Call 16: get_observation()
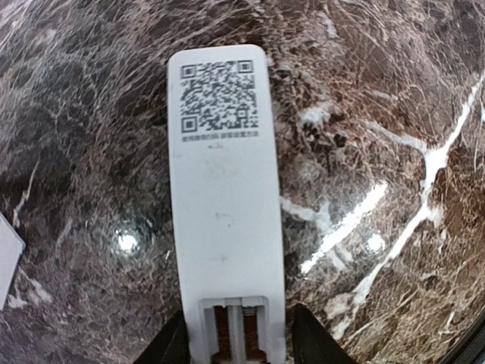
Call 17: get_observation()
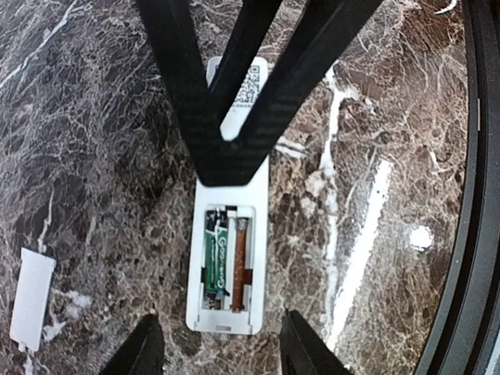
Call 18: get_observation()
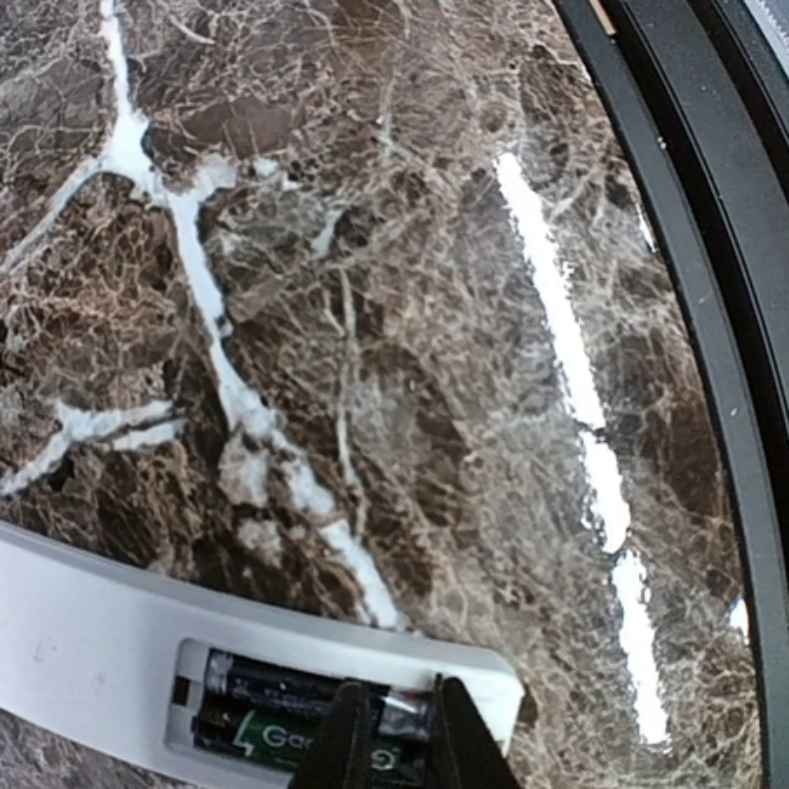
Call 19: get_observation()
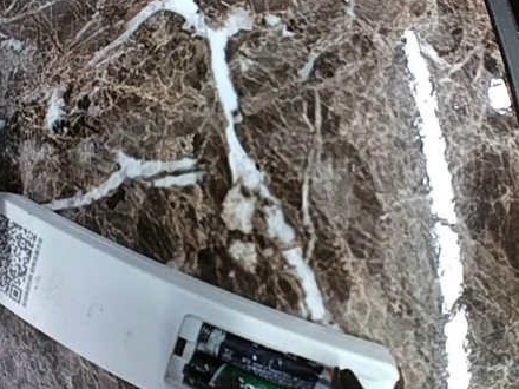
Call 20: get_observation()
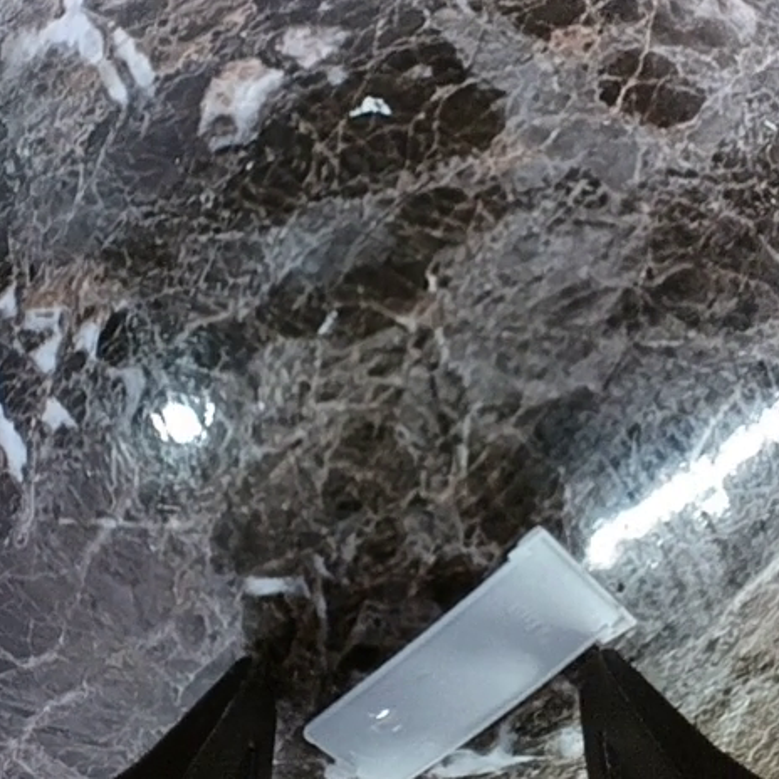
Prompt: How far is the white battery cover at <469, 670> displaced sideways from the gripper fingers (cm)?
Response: right by 0.7 cm

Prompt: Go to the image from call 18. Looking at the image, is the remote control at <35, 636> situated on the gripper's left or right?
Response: left

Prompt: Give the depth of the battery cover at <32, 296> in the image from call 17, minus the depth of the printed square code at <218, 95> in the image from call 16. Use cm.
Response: 7.6 cm

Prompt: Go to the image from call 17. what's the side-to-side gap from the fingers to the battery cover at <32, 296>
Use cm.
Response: left by 11.3 cm

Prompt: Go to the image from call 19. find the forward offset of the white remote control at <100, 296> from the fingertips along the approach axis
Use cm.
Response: about 2.0 cm

